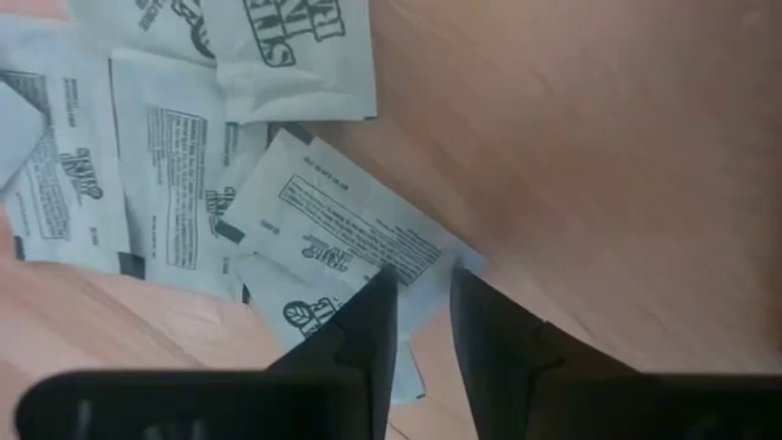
What is the fingertip distance to the pale sachet at pixel <291, 44>? Use centimetres. A rough figure will do. Answer in a sentence. Answer: That's about 7 cm.
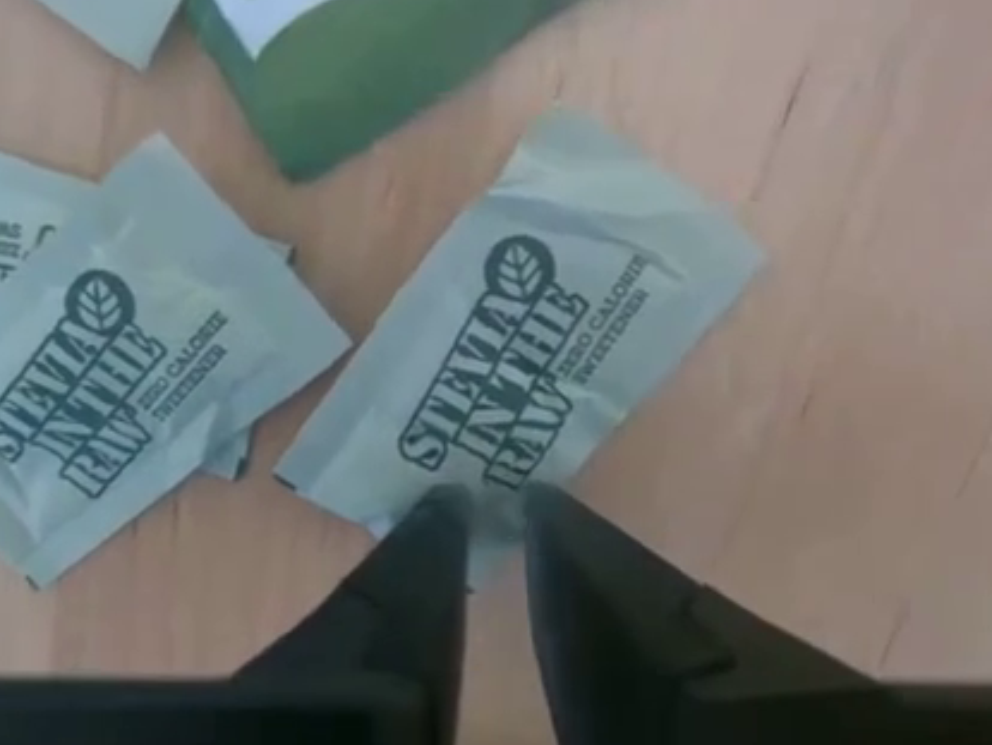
What is the fingertip distance to the pale sachet at pixel <154, 331>? Use centimetres. A rough figure will do. Answer in a sentence. Answer: That's about 5 cm.
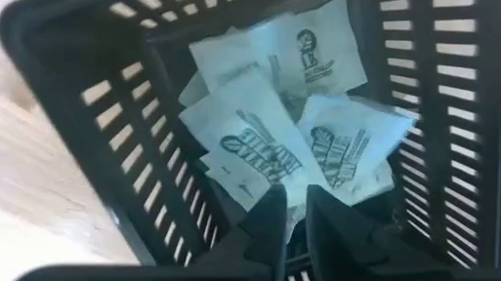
What is the fingertip distance to the black slotted bin at pixel <98, 34>? Use centimetres. A rough figure will do. Answer in a sentence. Answer: That's about 8 cm.
